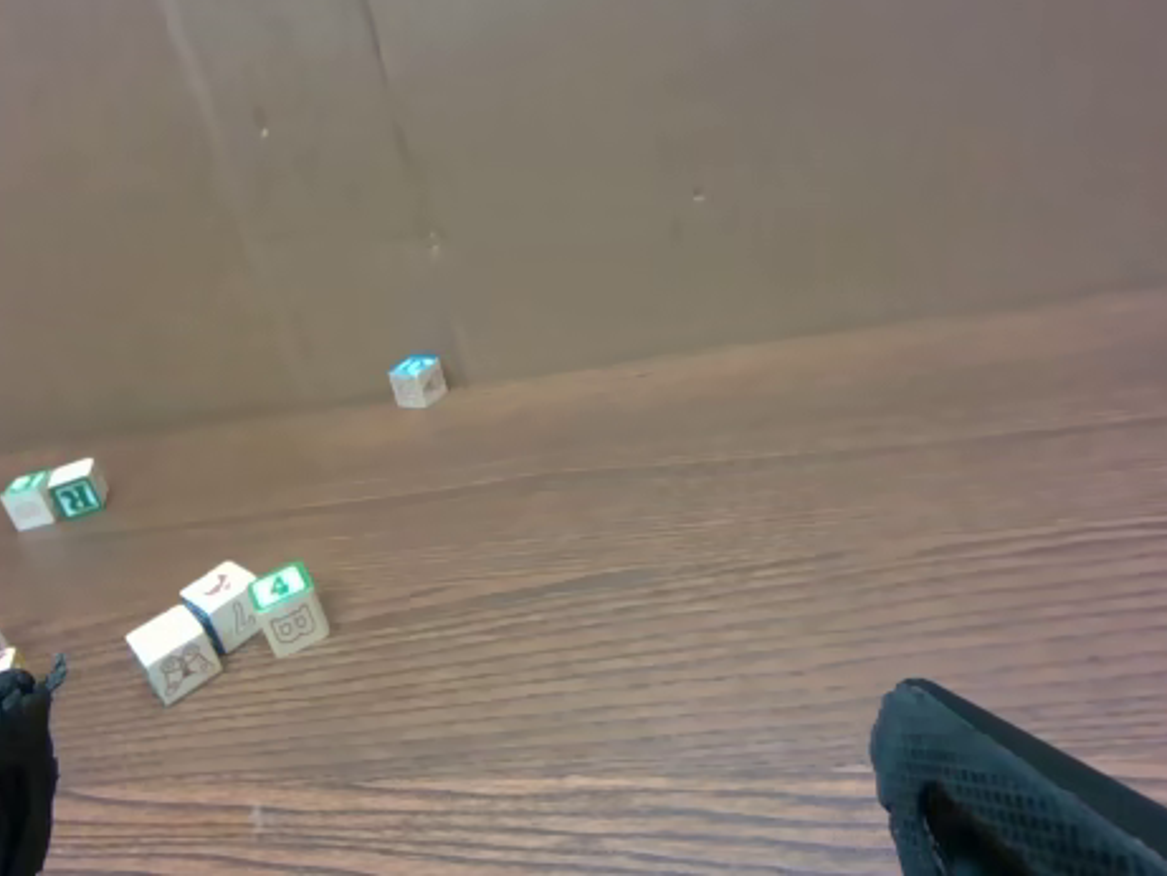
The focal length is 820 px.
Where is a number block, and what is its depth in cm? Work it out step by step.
Location: (284, 601)
Opposite edges: (272, 573), (307, 643)
Size in the image = sqrt((307 - 272)^2 + (643 - 573)^2) = 78 px
Real size ≈ 3.9 cm
Depth = focal length * real size / size in the image = 820 * 3.9 / 78 = 41.0 cm
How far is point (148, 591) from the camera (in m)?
0.49
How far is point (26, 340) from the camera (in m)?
0.73
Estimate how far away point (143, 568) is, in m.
0.51
